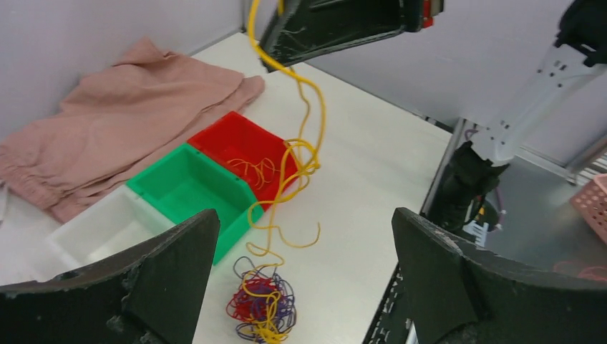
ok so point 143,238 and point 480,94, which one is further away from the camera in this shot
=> Point 480,94.
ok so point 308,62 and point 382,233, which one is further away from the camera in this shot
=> Point 308,62.
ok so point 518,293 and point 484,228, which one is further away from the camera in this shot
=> Point 484,228.
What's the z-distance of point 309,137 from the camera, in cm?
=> About 70.6 cm.
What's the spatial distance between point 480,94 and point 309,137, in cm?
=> About 46.5 cm.
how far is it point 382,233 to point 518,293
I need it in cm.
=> About 53.1 cm.
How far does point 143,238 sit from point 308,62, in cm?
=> About 72.3 cm.
